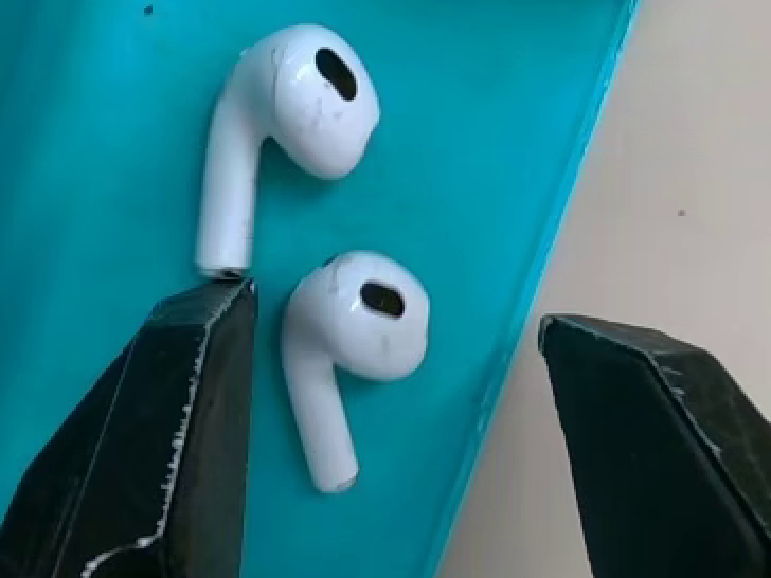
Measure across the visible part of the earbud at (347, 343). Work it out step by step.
Physical size ~ 2.5 cm
Endpoints: (298, 431), (393, 263)
Size in the image = sqrt((393 - 298)**2 + (431 - 263)**2) = 193 px
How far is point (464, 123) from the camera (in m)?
0.109
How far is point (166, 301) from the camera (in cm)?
9.1
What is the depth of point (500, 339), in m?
0.114
